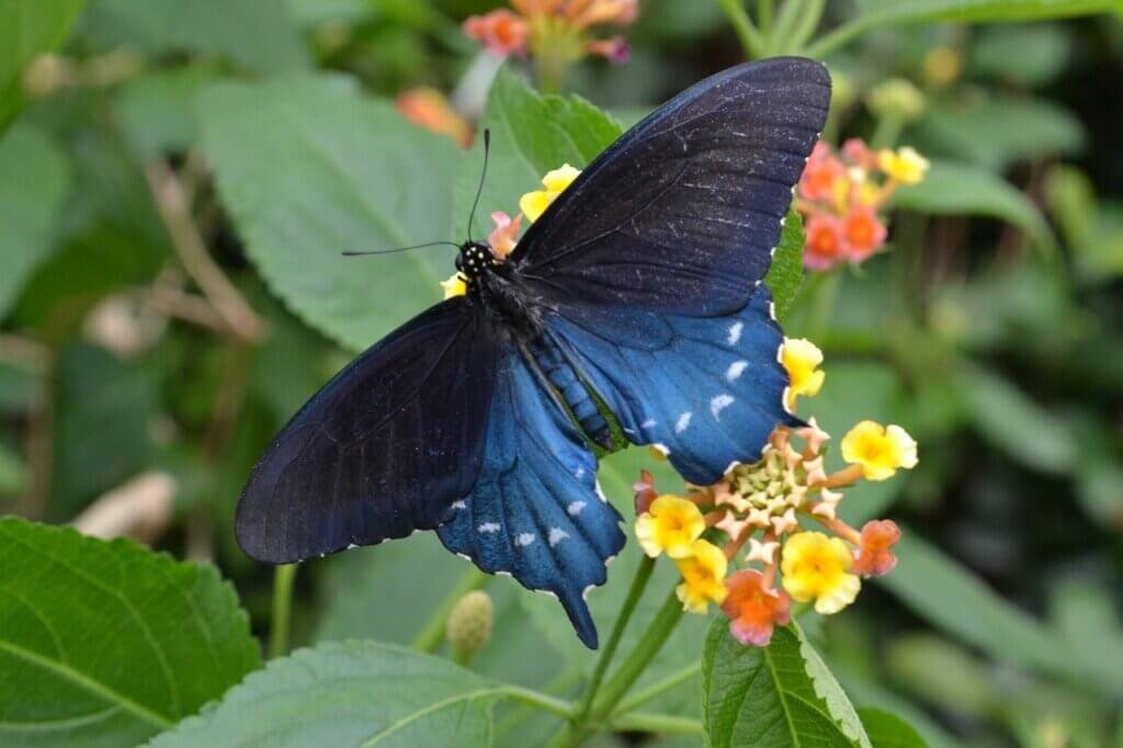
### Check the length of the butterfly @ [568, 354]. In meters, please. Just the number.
0.084

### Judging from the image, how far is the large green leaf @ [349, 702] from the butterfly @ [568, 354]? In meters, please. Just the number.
0.048

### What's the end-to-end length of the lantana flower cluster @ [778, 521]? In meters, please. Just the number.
0.030

